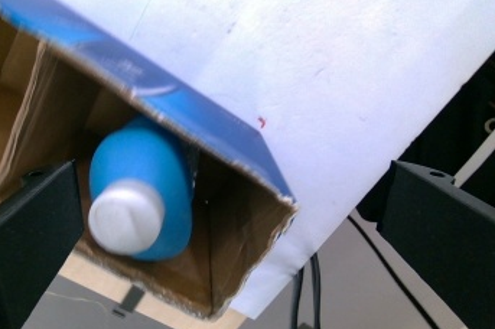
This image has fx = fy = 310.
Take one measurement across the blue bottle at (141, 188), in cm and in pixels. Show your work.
Real size: about 5.3 cm
Edge pixels: (89, 187), (190, 190)
Apparent size = sqrt((190 - 89)^2 + (190 - 187)^2) = 101 px
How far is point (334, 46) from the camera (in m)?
0.295
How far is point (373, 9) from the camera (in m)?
0.283
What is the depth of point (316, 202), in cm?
35.1
